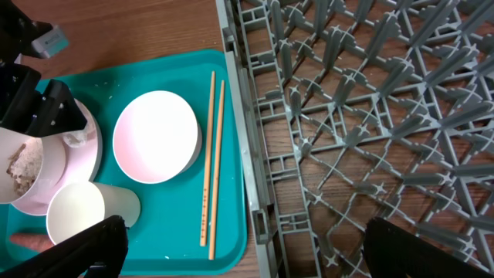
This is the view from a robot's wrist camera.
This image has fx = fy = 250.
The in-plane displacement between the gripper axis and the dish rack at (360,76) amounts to 13.6 centimeters to the right and 1.5 centimeters up.
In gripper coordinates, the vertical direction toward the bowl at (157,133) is down.
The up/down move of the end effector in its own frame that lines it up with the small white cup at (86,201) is 11.4 centimeters down.
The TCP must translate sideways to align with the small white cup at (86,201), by 18.2 centimeters to the left.
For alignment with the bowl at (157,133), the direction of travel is left.
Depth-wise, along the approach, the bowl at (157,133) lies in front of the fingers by 25.6 centimeters.
